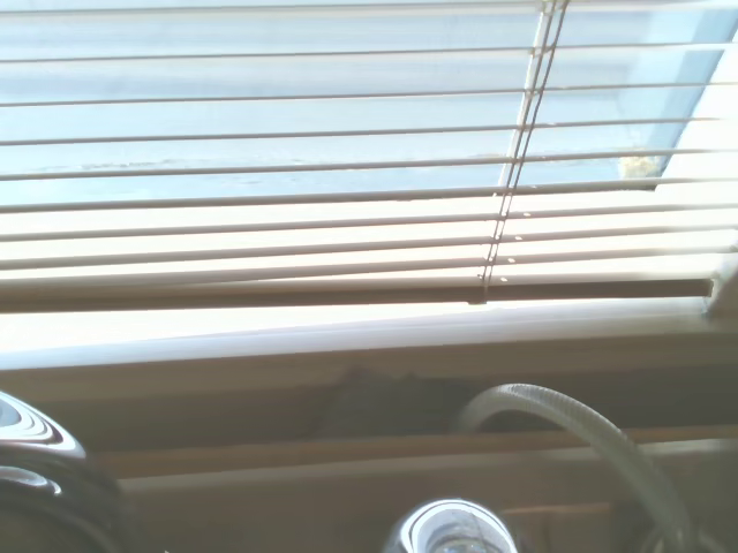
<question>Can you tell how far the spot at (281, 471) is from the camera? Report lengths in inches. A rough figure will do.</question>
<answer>12 inches.</answer>
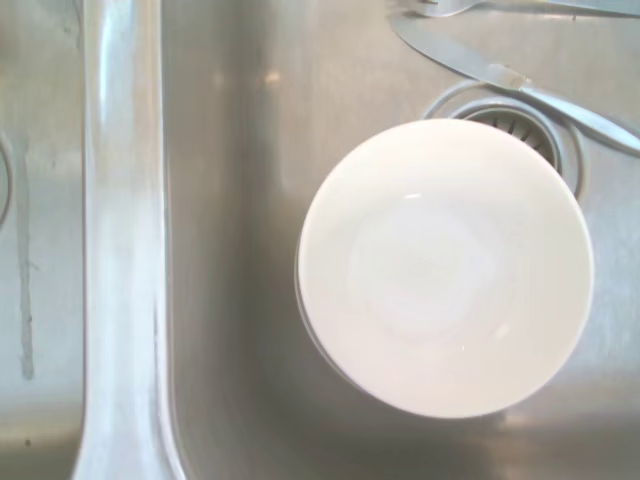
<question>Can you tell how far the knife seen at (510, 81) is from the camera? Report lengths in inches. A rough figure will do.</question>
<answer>16 inches.</answer>
